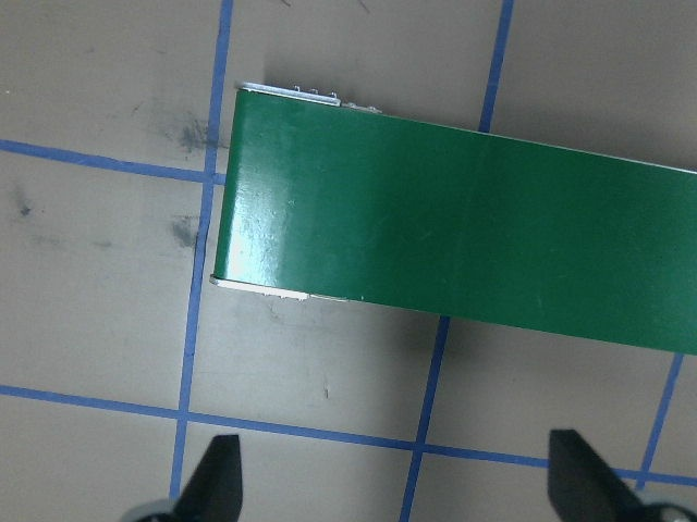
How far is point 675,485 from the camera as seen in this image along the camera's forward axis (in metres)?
0.532

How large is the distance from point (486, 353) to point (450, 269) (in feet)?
0.434

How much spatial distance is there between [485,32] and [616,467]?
0.457 m

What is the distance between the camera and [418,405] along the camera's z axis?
50.7 centimetres

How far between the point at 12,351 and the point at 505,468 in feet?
1.663

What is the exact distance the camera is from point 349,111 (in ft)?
1.285

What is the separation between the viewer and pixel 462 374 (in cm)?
50.3

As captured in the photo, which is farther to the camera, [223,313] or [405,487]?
[405,487]

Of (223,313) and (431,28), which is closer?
(431,28)

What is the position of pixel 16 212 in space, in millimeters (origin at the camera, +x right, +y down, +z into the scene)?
(-312, -42, 463)

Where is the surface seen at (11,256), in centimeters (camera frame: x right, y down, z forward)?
(-32.2, -0.2, 47.0)

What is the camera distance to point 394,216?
407 millimetres

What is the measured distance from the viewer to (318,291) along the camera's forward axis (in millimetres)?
413

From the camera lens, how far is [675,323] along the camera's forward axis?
0.428 m

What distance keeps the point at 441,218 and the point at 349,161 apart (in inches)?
3.44

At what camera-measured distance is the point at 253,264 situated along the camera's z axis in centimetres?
40.8

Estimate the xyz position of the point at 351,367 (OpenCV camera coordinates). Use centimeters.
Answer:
(-0.3, 10.8, 49.8)

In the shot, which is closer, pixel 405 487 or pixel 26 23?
pixel 26 23

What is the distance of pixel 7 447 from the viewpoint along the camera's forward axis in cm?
50.4

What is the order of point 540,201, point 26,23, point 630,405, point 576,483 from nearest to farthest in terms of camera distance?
point 576,483 < point 540,201 < point 26,23 < point 630,405

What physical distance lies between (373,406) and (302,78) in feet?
1.054

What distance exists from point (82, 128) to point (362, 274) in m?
0.285

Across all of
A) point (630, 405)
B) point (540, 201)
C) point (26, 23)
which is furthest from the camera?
point (630, 405)
